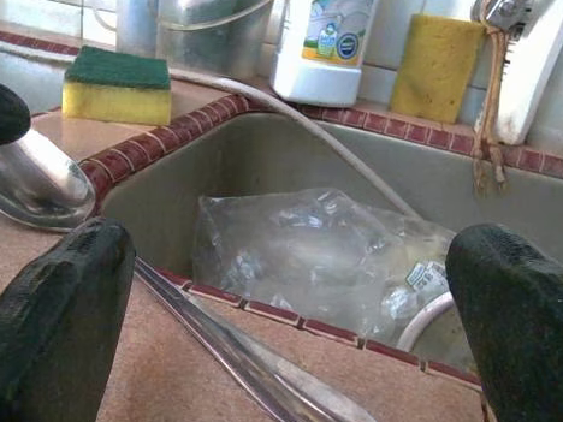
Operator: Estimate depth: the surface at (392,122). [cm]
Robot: Roughly 45.4 centimeters from the viewpoint.
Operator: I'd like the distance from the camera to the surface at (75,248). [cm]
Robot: The surface at (75,248) sits about 8.0 centimeters away.
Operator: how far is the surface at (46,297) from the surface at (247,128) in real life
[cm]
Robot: About 37.8 centimeters apart.
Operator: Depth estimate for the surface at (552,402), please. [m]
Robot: That's 0.071 meters.
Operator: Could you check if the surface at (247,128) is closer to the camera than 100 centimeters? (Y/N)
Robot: Y
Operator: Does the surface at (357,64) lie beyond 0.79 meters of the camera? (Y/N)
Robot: N
